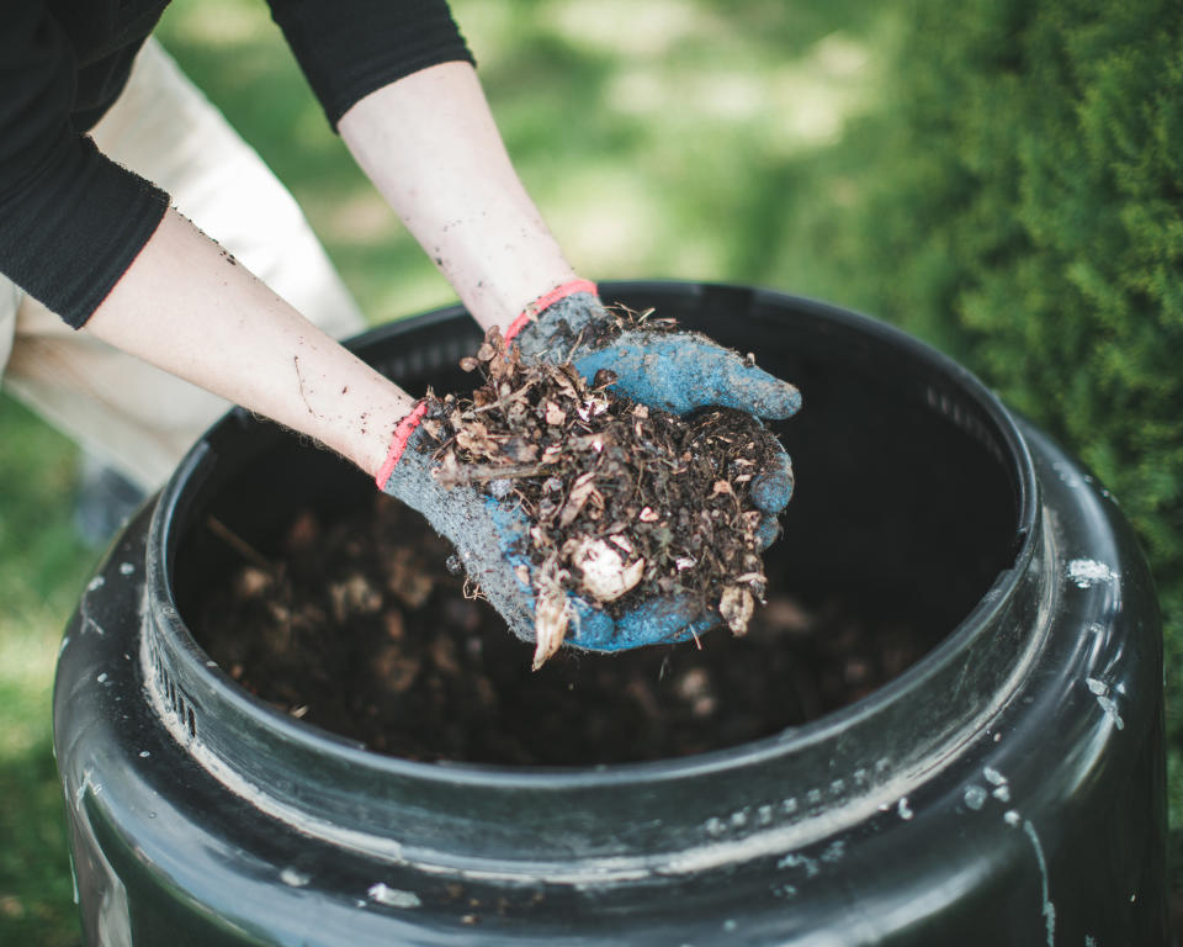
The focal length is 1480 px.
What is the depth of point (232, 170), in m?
1.133
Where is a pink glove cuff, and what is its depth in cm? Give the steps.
Pixel: (547, 303)
Endpoints: (505, 329), (590, 280)
Size in pixels = sqrt((590 - 505)^2 + (329 - 280)^2) = 98 px
Physical size: about 5.8 cm
Depth = focal length * physical size / size in pixels = 1480 * 5.8 / 98 = 87.6 cm
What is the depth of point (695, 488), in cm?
79.5
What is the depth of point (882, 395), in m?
0.957
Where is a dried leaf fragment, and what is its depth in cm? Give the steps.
Pixel: (550, 613)
Endpoints: (541, 666), (553, 557)
Size in pixels = sqrt((553 - 541)^2 + (666 - 557)^2) = 110 px
Physical size: about 5.5 cm
Depth = focal length * physical size / size in pixels = 1480 * 5.5 / 110 = 74.0 cm
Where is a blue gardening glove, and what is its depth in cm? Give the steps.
Pixel: (513, 566)
Endpoints: (387, 463), (680, 640)
Size in pixels = sqrt((680 - 387)^2 + (640 - 463)^2) = 342 px
Physical size: about 18.0 cm
Depth = focal length * physical size / size in pixels = 1480 * 18.0 / 342 = 77.9 cm
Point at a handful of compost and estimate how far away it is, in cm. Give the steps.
Pixel: (597, 490)
Endpoints: (397, 434), (770, 538)
Size in pixels = sqrt((770 - 397)^2 + (538 - 434)^2) = 387 px
Physical size: about 20.4 cm
Depth = focal length * physical size / size in pixels = 1480 * 20.4 / 387 = 78.0 cm
